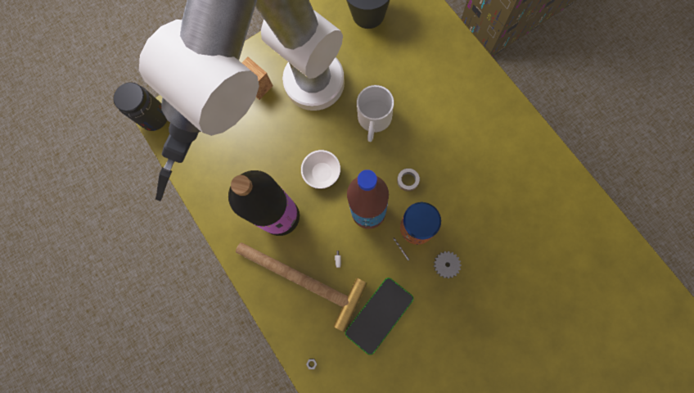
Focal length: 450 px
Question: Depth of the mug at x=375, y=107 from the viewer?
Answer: 1.038 m

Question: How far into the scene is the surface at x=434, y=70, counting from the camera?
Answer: 1.053 m

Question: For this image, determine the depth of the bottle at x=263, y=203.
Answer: 0.746 m

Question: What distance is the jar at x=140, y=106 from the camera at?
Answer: 0.953 m

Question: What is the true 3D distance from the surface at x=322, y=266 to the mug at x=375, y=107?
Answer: 0.381 m

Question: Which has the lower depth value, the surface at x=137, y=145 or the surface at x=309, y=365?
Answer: the surface at x=309, y=365

